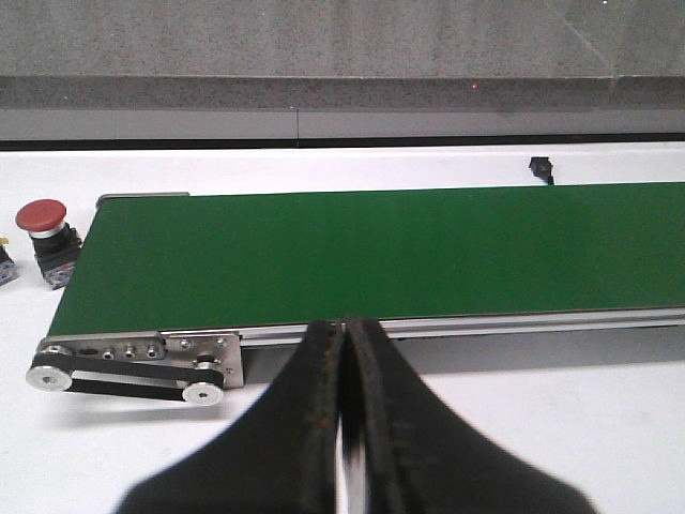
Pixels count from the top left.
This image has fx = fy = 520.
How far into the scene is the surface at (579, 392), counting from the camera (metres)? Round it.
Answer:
approximately 0.41 metres
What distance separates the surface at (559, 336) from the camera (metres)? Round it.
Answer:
approximately 0.45 metres
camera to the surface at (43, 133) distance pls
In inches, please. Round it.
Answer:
approximately 25 inches
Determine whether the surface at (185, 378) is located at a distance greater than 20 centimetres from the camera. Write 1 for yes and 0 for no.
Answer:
1
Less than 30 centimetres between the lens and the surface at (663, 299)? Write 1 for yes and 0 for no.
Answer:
0
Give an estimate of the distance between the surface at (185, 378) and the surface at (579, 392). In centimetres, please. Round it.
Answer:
approximately 30 centimetres
